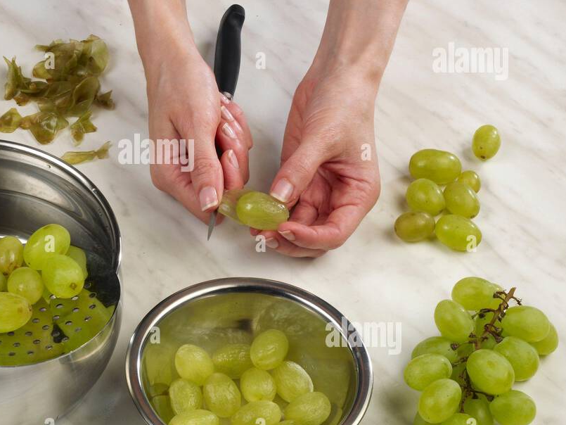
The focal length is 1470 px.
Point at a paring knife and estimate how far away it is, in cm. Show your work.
Location: (228, 65)
Edge pixels: (209, 239), (233, 5)
Size in pixels = sqrt((233 - 209)^2 + (239 - 5)^2) = 235 px
True size ≈ 16.0 cm
Depth = focal length * true size / size in pixels = 1470 * 16.0 / 235 = 100.1 cm
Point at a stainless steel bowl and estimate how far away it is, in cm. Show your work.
Location: (244, 316)
Edge pixels: (138, 327), (370, 378)
Size in pixels = sqrt((370 - 138)^2 + (378 - 327)^2) = 238 px
True size ≈ 13.6 cm
Depth = focal length * true size / size in pixels = 1470 * 13.6 / 238 = 84.0 cm
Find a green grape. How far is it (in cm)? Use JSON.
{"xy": [1, 312], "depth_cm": 78.9}
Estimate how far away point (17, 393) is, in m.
0.78
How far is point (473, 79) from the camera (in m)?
1.05
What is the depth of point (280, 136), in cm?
100.3
